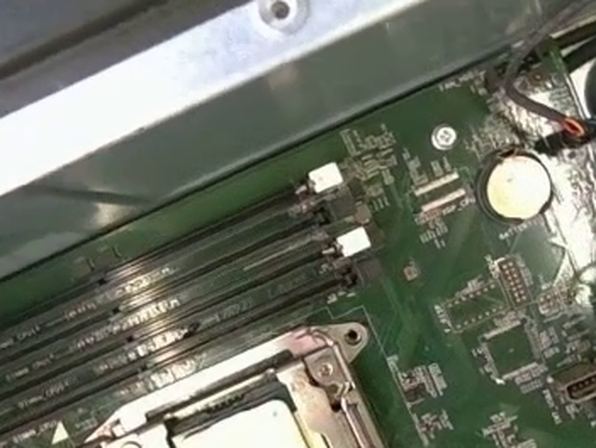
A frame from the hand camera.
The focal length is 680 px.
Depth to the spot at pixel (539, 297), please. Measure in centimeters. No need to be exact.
about 22 cm

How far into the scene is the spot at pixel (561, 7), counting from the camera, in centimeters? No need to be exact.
about 18 cm

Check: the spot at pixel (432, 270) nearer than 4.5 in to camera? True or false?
false

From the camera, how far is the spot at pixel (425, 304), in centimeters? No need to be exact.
about 22 cm

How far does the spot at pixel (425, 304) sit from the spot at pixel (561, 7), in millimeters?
about 96 mm

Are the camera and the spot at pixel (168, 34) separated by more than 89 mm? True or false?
false

